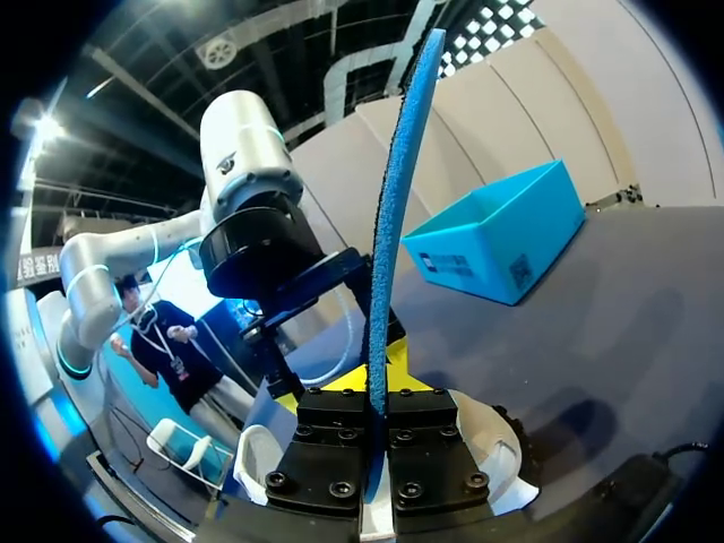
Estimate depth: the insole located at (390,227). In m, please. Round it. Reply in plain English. The insole located at (390,227) sits 0.07 metres from the camera.
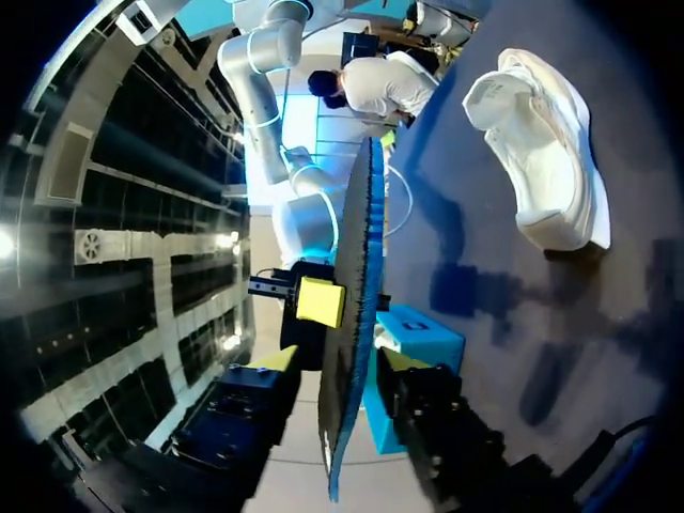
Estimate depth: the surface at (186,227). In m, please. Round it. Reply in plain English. The surface at (186,227) sits 4.05 metres from the camera.
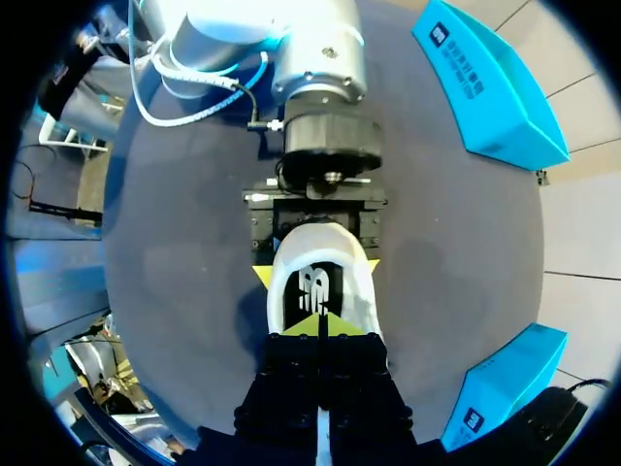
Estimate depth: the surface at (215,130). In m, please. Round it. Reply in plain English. The surface at (215,130) sits 0.22 metres from the camera.
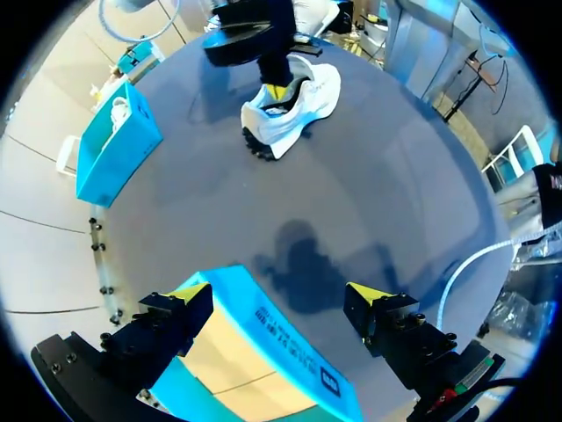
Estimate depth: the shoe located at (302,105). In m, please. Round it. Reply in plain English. The shoe located at (302,105) sits 0.28 metres from the camera.
